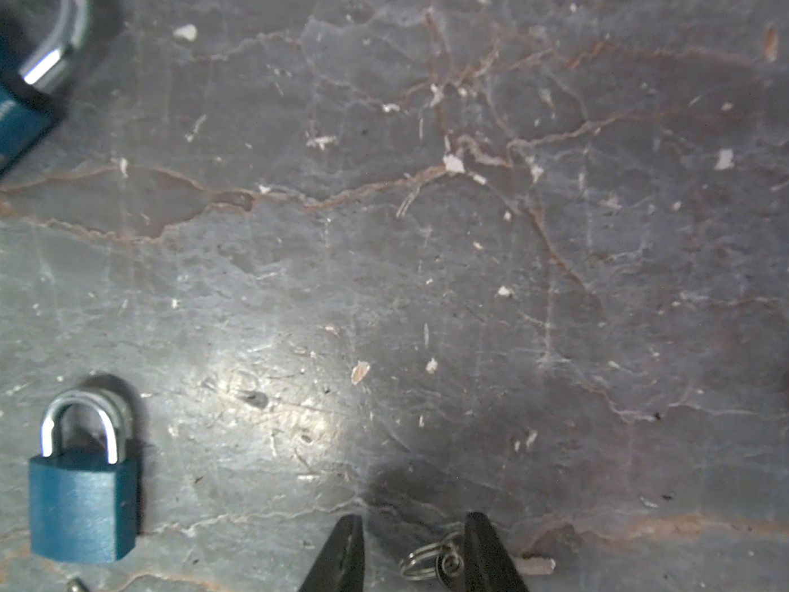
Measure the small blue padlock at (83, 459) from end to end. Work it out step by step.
Physical span ≈ 4.3 cm
Opposite edges: (83, 388), (83, 562)
Apparent span = 562 - 388 = 174 px
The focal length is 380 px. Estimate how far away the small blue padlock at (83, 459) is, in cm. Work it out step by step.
Distance = focal length · physical span / apparent span = 380 · 4.3 / 174 = 9.4 cm
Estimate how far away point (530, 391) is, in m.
0.099
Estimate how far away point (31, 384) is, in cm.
10.5
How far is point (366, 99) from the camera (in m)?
0.092
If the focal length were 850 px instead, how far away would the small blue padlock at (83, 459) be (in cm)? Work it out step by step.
Distance = focal length · physical span / apparent span = 850 · 4.3 / 174 = 21.0 cm
